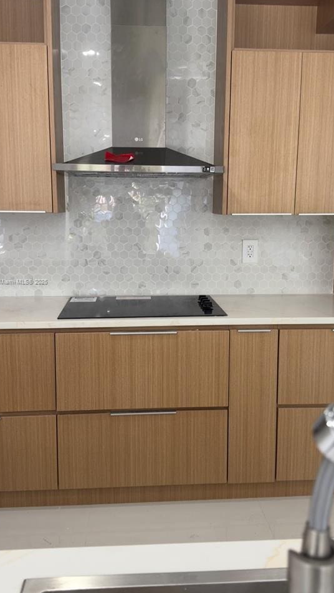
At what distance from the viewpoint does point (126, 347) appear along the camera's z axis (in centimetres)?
256

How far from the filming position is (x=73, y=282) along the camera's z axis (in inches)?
123

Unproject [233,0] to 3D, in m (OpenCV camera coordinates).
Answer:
(0.32, -1.44, 2.63)

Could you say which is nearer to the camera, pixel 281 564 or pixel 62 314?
pixel 281 564

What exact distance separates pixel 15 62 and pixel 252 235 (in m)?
1.53

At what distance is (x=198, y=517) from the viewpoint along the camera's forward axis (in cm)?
262

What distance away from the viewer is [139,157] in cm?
263

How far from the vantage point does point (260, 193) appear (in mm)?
2776

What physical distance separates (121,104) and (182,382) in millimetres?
1396

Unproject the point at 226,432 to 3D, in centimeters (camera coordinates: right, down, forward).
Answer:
(29, 66, 268)

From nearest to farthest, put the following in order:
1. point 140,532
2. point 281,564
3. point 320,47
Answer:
point 281,564 < point 140,532 < point 320,47

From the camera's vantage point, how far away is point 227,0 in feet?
8.62

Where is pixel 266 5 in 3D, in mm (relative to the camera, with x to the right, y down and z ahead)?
(536, -1565, 2916)

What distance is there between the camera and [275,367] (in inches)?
104

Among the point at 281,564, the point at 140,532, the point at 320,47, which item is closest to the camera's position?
the point at 281,564

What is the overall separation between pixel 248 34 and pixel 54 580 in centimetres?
286

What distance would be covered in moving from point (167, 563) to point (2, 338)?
71.2 inches

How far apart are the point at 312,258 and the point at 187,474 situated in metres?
1.41

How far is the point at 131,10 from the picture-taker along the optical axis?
2671mm

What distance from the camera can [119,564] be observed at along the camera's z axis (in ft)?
2.89

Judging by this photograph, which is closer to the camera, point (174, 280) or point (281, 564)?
point (281, 564)

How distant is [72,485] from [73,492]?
0.08 m
